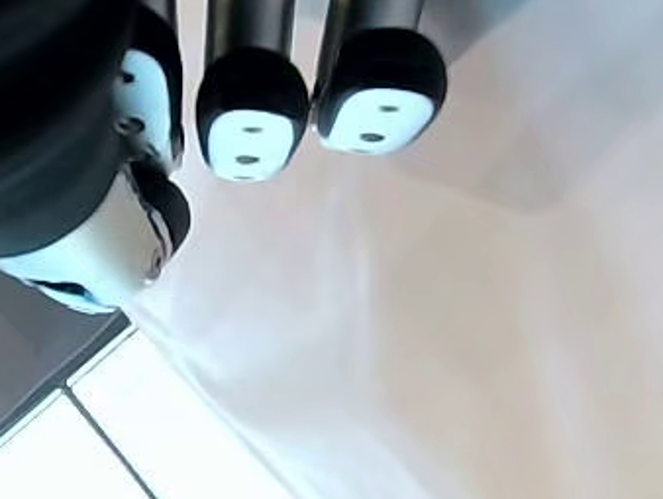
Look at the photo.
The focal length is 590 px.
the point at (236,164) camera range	13.3 cm
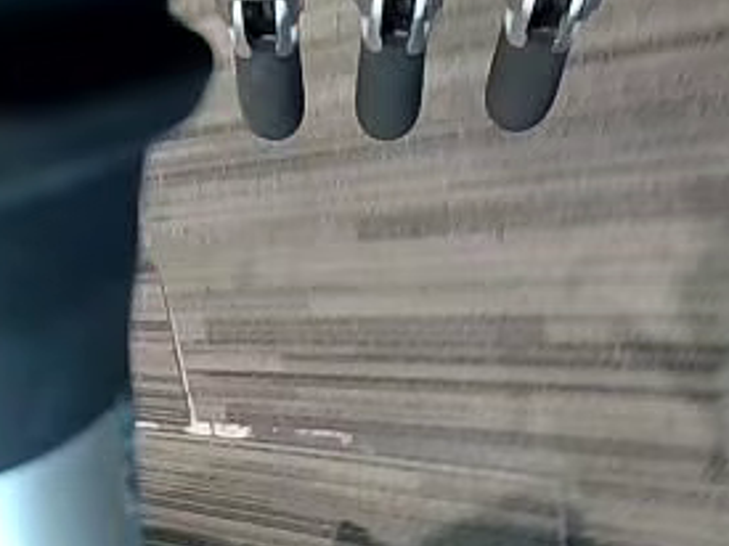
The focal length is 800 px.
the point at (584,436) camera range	67.3 cm
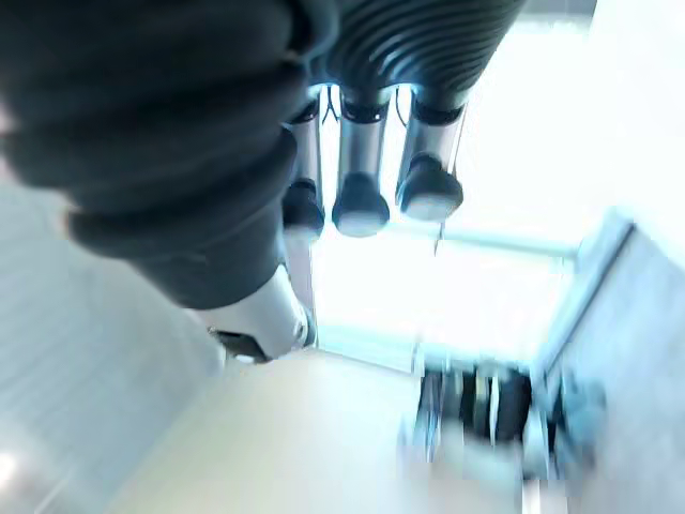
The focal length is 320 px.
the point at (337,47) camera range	8.5 cm
